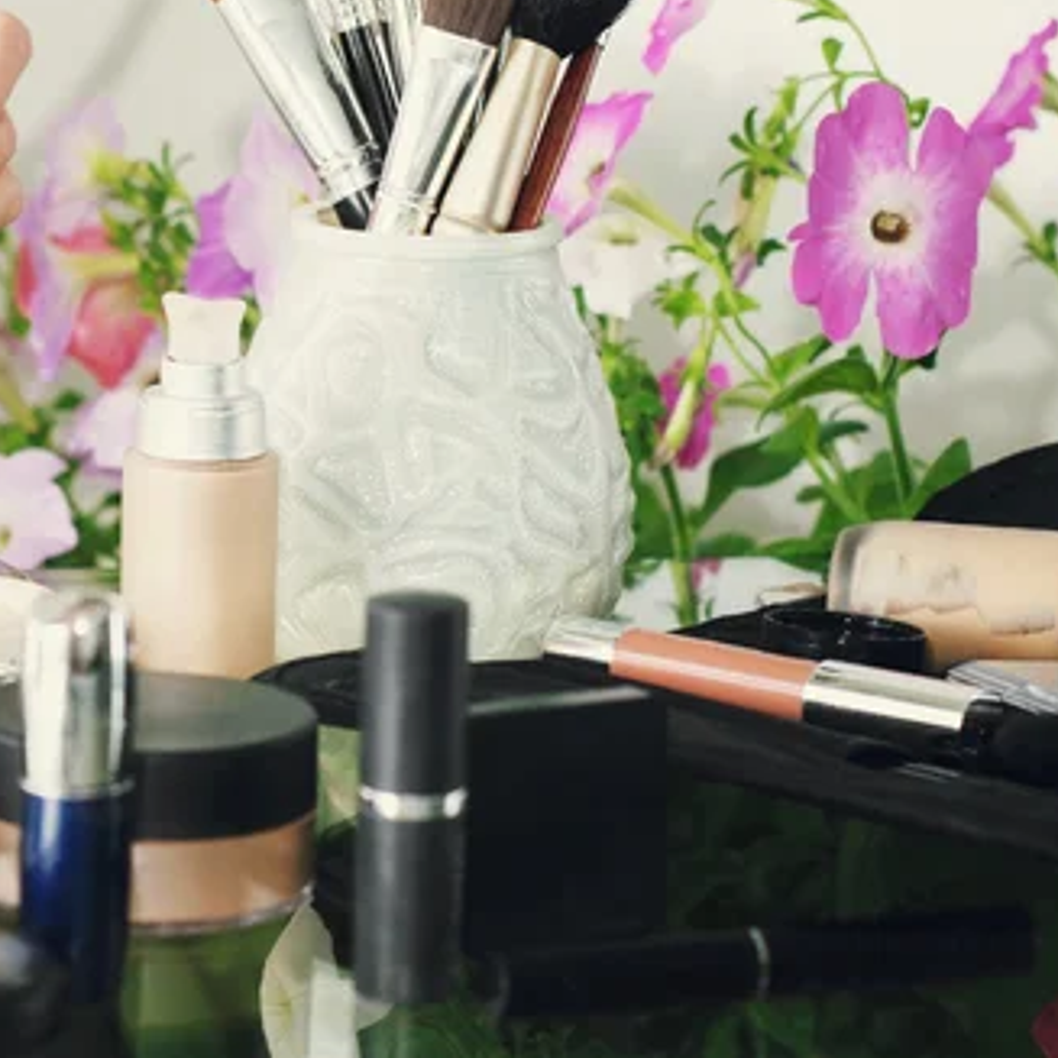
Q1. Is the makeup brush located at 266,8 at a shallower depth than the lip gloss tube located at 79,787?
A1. Nope

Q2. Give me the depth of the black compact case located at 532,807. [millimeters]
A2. It's roughly 790 mm from the lens.

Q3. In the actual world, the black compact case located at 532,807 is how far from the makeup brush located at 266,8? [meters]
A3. Somewhere around 0.228 m.

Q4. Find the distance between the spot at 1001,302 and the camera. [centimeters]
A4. 122.0 cm, roughly.

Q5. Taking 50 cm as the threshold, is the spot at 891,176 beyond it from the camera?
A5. Yep

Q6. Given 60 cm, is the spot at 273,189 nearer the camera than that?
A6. Nope

